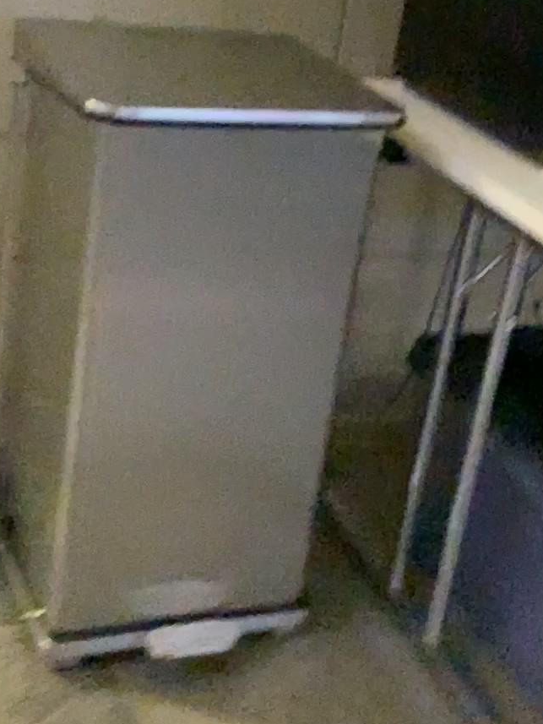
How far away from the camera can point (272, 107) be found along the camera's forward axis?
1.58 metres

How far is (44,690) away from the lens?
5.71 feet

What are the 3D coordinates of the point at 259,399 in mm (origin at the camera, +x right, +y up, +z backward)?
(-15, -47, -1710)

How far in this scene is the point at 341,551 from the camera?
2179 millimetres

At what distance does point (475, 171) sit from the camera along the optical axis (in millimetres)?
1597

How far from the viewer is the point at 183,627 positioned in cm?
184

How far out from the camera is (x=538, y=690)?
5.85 feet

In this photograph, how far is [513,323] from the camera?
2.12 meters

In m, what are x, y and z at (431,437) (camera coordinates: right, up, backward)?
(0.23, -0.11, -1.99)

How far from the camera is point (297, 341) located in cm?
169

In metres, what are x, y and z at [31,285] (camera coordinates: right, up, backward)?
(-0.35, 0.11, -1.96)

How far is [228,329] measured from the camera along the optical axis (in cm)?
162
